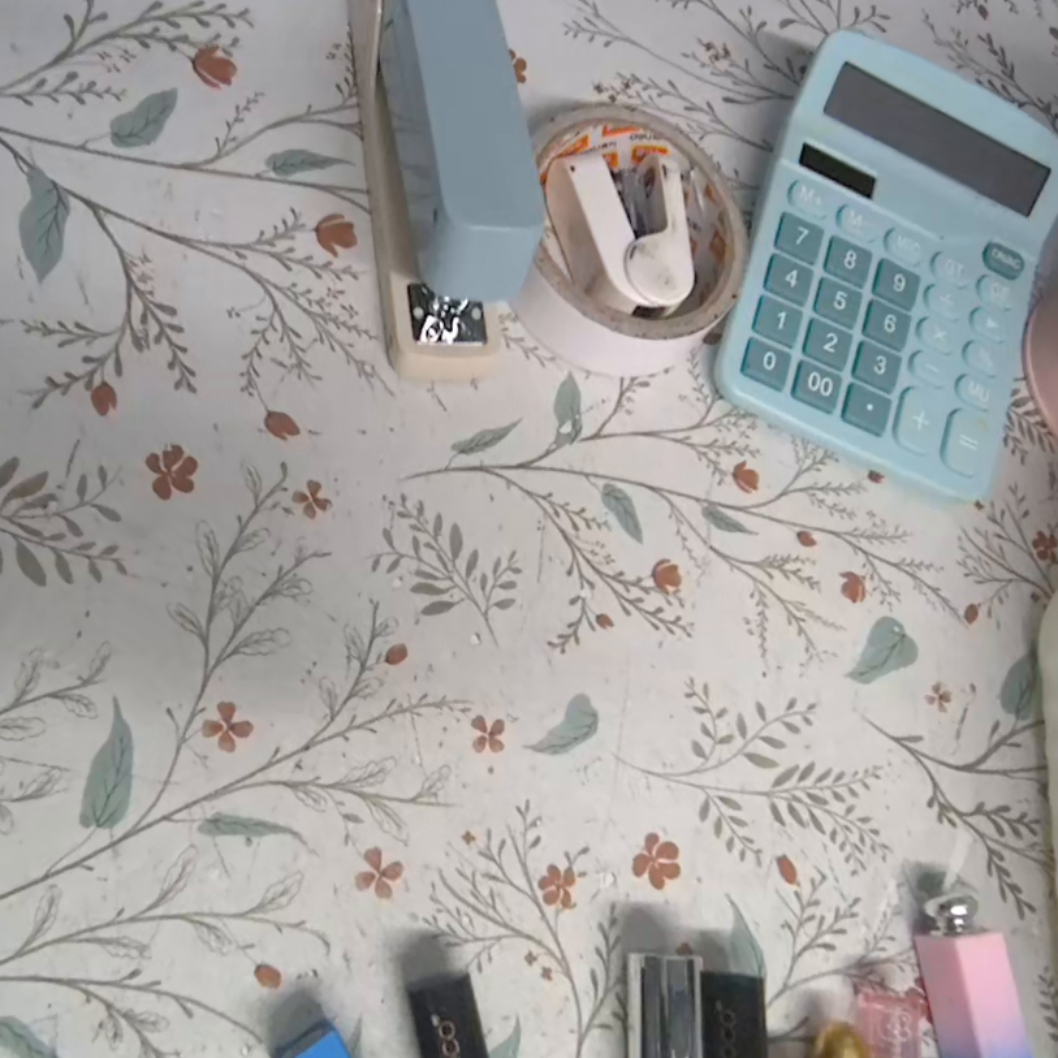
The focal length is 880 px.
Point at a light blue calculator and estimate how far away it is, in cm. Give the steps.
Pixel: (919, 181)
Edges: (844, 456), (950, 74)
Span in the image = sqrt((950 - 844)^2 + (456 - 74)^2) = 396 px
Physical span: about 15.1 cm
Distance = focal length * physical span / span in the image = 880 * 15.1 / 396 = 33.6 cm
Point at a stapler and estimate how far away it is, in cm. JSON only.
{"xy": [434, 68], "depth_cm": 26.6}
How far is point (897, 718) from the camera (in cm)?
31.8
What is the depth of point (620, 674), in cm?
29.8
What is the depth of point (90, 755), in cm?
25.4
